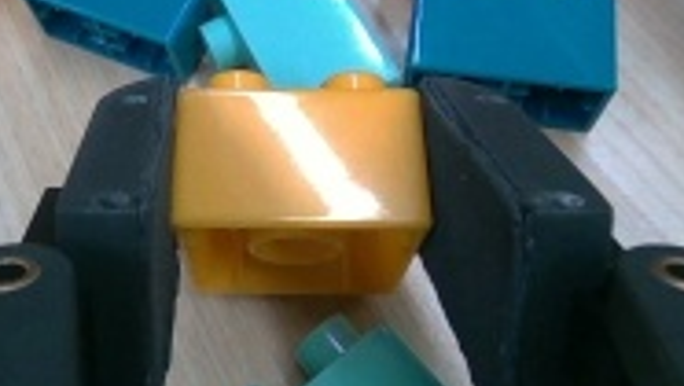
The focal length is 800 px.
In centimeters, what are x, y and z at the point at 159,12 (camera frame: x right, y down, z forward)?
(-3.1, -3.1, 13.2)

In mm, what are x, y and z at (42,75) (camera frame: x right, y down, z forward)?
(-57, -22, 144)

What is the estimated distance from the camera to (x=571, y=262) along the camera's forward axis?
0.244ft

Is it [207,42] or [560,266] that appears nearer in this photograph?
[560,266]

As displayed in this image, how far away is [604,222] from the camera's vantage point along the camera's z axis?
2.89 inches

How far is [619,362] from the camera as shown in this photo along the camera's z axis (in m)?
0.072

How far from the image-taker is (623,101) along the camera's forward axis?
0.466 ft

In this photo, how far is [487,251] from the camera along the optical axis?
79 mm

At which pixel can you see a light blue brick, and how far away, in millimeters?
(303, 20), 130 millimeters

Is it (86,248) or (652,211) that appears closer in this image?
(86,248)

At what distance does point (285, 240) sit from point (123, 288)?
0.028 meters

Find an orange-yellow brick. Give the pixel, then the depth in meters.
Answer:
(299, 181), 0.090 meters

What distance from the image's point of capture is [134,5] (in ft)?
0.433

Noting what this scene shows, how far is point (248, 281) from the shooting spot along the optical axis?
0.366ft

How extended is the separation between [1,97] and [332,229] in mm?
84

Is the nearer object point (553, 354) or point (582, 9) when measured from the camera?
point (553, 354)

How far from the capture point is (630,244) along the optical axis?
0.134 m

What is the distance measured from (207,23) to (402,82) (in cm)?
3.4

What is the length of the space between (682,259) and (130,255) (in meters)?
0.048
